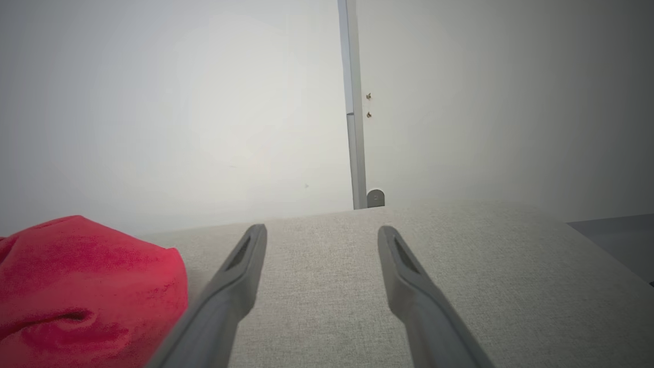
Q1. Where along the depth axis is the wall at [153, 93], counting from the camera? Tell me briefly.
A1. Roughly 53.9 centimetres from the viewpoint.

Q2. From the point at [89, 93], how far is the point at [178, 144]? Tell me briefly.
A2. roughly 18.9 centimetres

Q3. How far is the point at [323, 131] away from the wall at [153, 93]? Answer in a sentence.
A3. It's about 34.3 centimetres.

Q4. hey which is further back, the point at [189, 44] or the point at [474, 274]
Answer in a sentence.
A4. The point at [189, 44] is the farther one.

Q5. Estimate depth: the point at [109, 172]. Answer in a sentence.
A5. It's roughly 60.1 centimetres from the lens.

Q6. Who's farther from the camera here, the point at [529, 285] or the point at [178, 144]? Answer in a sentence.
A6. The point at [178, 144] is farther.

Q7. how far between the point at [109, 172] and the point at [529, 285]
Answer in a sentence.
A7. That's roughly 75.7 centimetres.

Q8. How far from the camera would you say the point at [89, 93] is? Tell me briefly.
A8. Looks like 52.8 centimetres.

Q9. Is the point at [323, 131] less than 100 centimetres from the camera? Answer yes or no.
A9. yes

